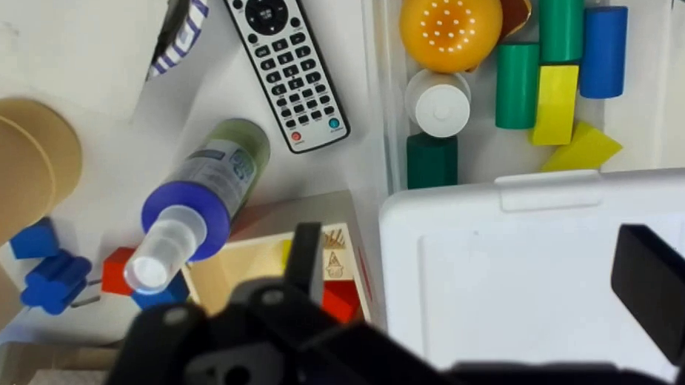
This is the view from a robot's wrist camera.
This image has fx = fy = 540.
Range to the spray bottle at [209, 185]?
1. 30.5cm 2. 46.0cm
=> 1
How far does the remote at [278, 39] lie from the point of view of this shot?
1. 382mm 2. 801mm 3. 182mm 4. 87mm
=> 1
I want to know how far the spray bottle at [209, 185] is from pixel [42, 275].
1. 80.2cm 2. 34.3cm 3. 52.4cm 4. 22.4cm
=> 4
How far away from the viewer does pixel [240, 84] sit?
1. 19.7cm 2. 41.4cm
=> 2
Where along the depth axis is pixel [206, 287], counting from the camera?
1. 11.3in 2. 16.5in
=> 2
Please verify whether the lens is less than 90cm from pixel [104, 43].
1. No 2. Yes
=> 2
